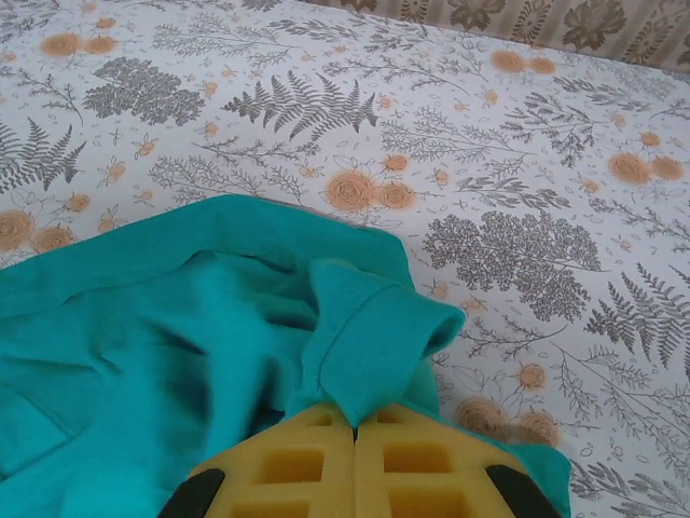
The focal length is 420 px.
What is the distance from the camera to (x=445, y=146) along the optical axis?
417 millimetres

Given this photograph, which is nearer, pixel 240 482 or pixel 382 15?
pixel 240 482

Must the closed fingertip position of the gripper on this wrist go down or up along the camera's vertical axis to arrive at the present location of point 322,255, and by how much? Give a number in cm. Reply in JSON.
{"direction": "up", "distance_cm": 3.8}

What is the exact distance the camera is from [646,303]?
34.8 centimetres

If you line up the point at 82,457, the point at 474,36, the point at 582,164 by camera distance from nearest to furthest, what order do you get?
the point at 82,457 → the point at 582,164 → the point at 474,36

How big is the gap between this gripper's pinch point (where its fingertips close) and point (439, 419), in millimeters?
224

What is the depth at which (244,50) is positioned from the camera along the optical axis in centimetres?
46.7

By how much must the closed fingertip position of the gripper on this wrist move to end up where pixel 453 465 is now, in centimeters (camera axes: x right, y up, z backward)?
(1.5, 0.3, 2.8)

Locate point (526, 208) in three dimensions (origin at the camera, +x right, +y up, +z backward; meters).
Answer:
(0.164, 0.046, -0.386)

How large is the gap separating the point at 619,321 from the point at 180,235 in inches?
14.22

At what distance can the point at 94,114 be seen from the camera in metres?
0.410

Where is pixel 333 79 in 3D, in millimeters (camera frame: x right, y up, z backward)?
(-16, 194, -453)

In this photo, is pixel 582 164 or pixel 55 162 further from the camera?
pixel 582 164

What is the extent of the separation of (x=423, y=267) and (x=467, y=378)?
95 millimetres

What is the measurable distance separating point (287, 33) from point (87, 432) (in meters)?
0.441

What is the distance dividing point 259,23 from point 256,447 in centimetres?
52.9

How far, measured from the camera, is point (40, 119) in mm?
404

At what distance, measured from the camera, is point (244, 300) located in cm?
29.2

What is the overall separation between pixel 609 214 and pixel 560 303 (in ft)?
0.377

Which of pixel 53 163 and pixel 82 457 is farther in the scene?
pixel 53 163

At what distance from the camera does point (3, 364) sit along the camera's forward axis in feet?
0.928

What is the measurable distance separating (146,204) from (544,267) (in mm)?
349

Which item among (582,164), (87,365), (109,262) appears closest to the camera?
(87,365)

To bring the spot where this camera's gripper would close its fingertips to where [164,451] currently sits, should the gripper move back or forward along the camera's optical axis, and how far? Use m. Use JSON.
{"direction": "forward", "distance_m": 0.151}

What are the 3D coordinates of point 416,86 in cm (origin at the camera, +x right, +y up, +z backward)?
(7.4, 18.6, -45.5)

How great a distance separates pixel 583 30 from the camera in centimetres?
50.3

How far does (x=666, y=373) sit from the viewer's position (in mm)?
321
